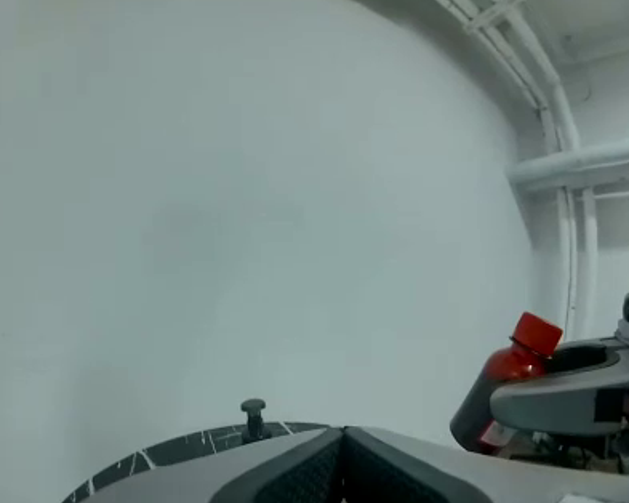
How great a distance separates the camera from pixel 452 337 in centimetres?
104.4

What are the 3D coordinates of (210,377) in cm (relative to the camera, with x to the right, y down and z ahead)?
(-31.0, 34.8, 61.4)

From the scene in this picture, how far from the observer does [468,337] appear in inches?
43.29

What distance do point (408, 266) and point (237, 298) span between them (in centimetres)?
68.4

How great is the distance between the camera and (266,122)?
2.577 feet

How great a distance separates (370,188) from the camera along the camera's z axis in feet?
3.039

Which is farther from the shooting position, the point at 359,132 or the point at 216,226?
the point at 359,132

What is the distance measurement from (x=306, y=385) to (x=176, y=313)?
46.4 cm

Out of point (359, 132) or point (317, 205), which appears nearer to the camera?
point (317, 205)

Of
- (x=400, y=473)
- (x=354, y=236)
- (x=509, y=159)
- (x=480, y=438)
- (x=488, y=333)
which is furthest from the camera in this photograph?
(x=509, y=159)

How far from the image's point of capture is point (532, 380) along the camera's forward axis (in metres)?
0.092

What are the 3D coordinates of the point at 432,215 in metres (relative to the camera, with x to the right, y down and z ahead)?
(0.546, -0.185, 1.062)

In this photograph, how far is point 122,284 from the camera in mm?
555

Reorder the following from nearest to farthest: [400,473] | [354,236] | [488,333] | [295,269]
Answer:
1. [400,473]
2. [295,269]
3. [354,236]
4. [488,333]

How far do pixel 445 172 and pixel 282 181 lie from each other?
865 millimetres

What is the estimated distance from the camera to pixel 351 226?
2.861 ft

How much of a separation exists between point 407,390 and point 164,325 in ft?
3.185

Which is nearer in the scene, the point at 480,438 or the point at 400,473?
the point at 400,473

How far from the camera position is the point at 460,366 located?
3.471 ft

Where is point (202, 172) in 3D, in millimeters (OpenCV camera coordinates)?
(-323, -235, 686)

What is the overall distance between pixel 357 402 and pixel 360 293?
0.428 meters

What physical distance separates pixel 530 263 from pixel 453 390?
4.342 ft

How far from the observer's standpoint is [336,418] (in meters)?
0.750
